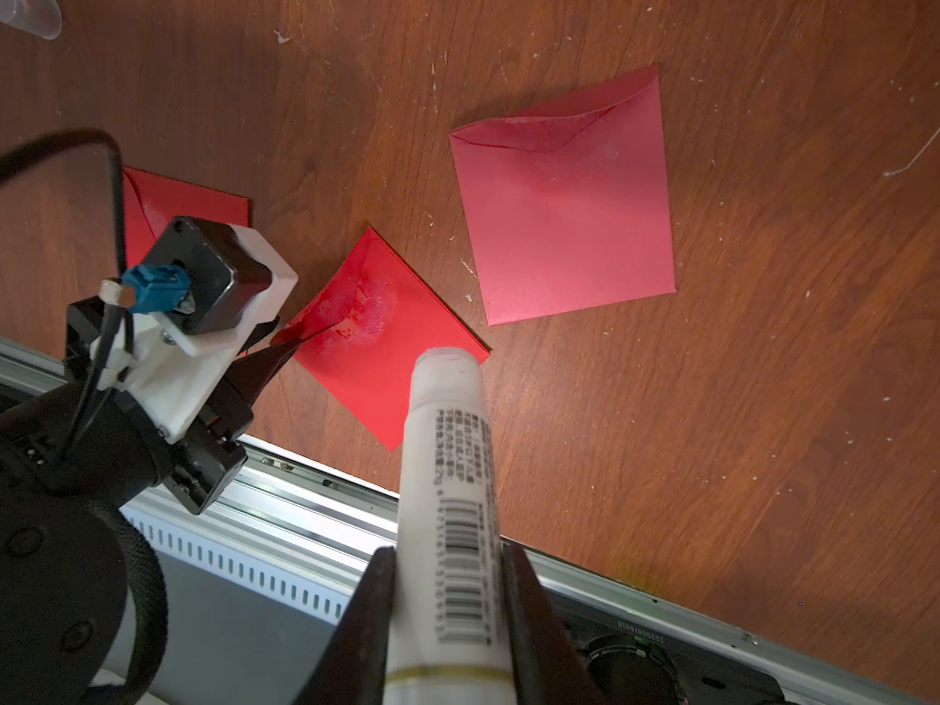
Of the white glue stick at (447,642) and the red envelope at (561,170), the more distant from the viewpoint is the red envelope.
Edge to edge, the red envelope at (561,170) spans 0.11 meters.
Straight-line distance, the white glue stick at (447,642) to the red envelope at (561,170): 0.21 meters.
